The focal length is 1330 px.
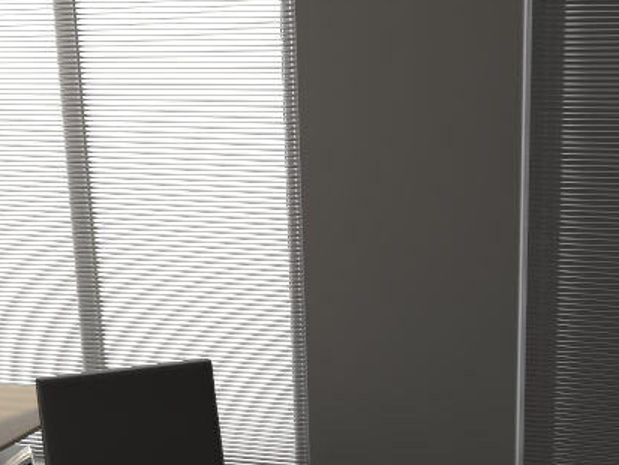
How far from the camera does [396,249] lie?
16.0 ft

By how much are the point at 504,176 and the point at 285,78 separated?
0.88 m

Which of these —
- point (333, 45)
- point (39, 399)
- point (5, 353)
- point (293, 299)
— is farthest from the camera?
point (5, 353)

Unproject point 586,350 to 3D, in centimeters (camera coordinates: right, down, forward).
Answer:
(101, 43, 480)

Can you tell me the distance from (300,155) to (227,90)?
1.24 feet

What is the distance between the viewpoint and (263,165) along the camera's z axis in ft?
16.5

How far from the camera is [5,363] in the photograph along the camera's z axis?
219 inches

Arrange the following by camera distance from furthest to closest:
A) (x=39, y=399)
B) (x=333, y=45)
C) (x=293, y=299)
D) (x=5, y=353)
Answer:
(x=5, y=353), (x=293, y=299), (x=333, y=45), (x=39, y=399)

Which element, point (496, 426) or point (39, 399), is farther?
point (496, 426)

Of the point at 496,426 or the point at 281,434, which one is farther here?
the point at 281,434

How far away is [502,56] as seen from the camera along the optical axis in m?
4.61

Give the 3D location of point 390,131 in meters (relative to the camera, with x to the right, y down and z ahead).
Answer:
(0.29, -0.36, 4.79)

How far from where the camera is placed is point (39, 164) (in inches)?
214

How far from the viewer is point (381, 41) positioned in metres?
4.73

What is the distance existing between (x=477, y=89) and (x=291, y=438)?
5.13 feet

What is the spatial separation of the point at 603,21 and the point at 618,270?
2.82ft

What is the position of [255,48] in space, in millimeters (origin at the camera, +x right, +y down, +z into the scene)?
(-201, -682, 5071)

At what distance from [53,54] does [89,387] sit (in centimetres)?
210

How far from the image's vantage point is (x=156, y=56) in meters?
5.07

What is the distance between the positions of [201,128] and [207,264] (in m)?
0.57

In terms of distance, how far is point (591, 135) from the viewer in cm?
465

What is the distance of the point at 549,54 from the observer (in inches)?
183
